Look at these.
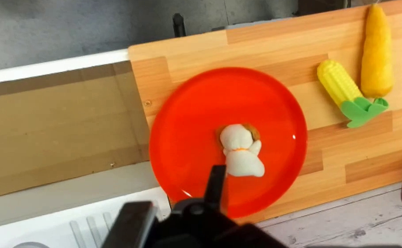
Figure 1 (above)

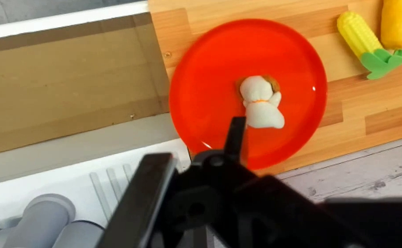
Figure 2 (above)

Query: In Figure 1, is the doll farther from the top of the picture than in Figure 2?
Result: Yes.
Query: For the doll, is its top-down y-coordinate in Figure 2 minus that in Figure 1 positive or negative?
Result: Negative.
